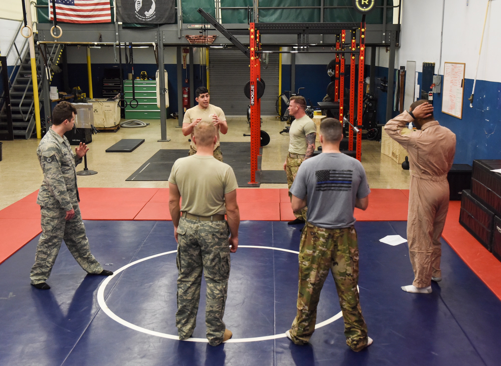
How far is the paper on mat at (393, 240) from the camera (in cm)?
612.1
